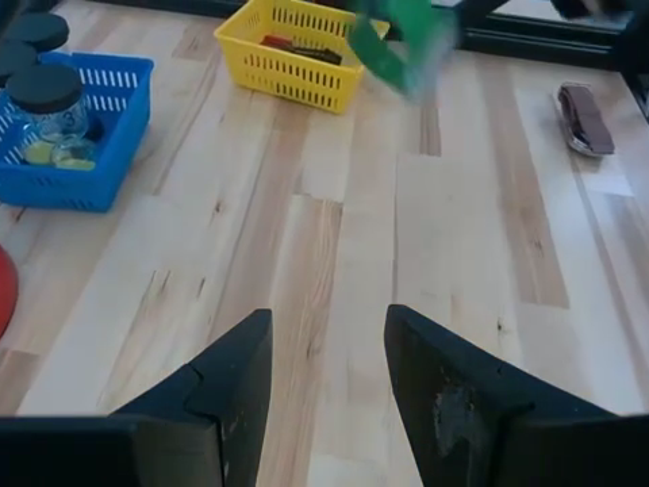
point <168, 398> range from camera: 6.0 centimeters.
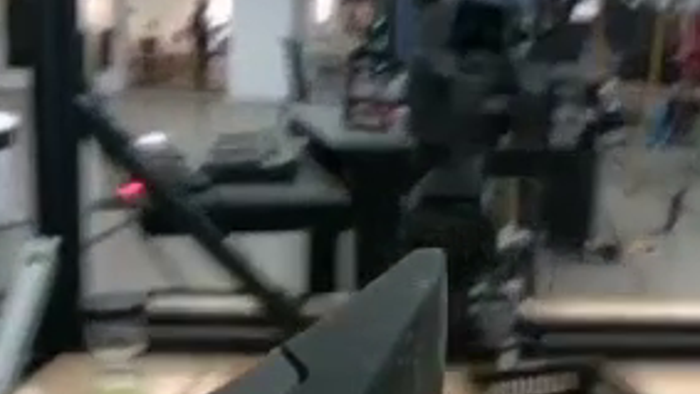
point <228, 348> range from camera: 80.0 centimeters.
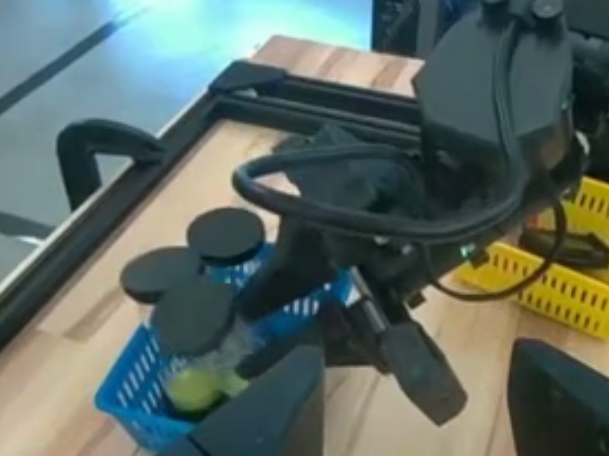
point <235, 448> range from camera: 7.1 centimeters.
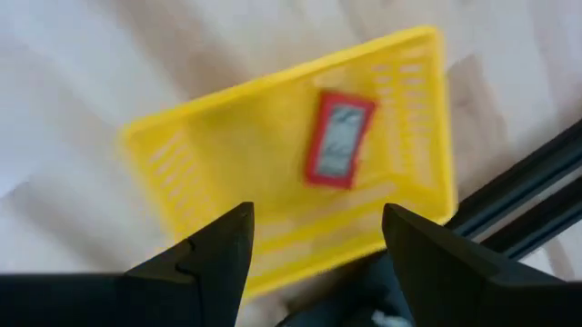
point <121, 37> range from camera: 16.5 centimeters.
